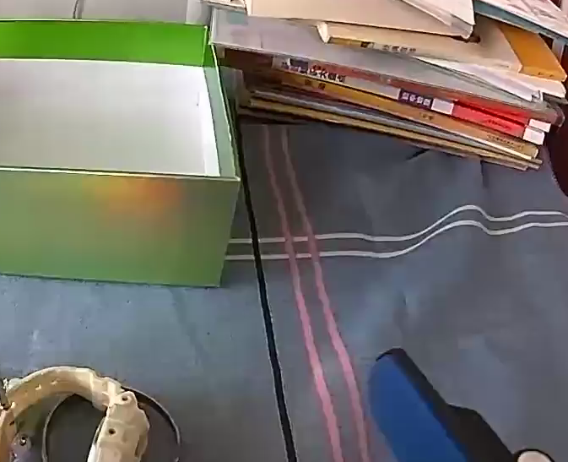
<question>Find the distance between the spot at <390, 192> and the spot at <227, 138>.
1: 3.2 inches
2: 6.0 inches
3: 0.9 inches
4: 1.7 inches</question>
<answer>2</answer>
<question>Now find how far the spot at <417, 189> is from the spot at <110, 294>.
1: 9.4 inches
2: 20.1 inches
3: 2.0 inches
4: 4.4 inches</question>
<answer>1</answer>
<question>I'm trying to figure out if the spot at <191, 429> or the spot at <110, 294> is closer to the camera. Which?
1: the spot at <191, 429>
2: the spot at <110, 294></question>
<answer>1</answer>
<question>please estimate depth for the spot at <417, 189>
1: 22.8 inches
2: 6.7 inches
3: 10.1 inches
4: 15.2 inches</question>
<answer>4</answer>
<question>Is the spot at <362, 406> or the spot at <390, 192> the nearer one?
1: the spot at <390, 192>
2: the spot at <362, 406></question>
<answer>2</answer>
